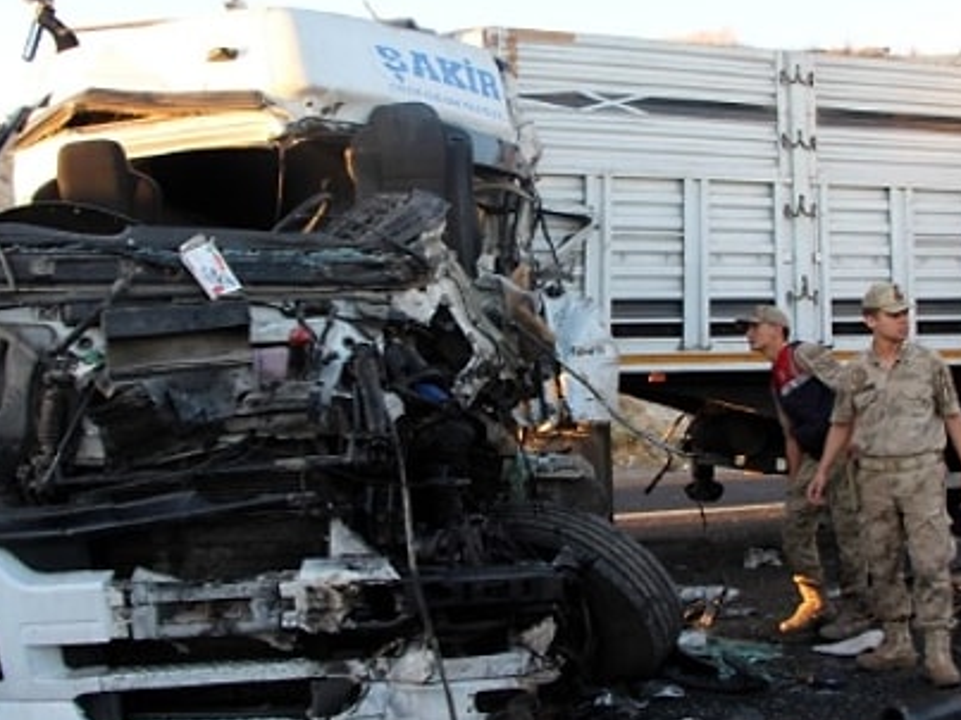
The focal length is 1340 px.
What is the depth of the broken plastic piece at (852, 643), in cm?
613.1
